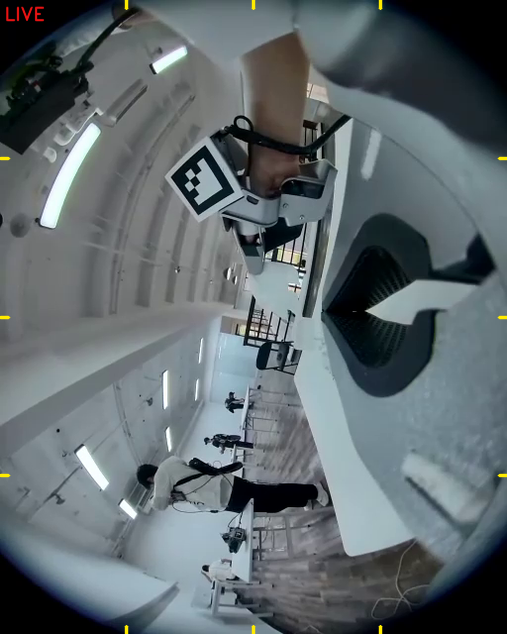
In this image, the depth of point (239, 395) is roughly 4.93 m.
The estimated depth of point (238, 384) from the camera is 5.00 m.
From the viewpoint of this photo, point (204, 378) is 5.00 m away.
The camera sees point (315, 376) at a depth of 0.43 m.
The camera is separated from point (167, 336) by 2.02 m.
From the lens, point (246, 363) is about 5.09 m away.
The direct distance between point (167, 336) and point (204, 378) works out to 3.60 m.
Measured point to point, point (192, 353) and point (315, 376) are 5.09 m apart.
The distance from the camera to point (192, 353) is 4.88 m.
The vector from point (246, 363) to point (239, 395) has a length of 1.23 m.
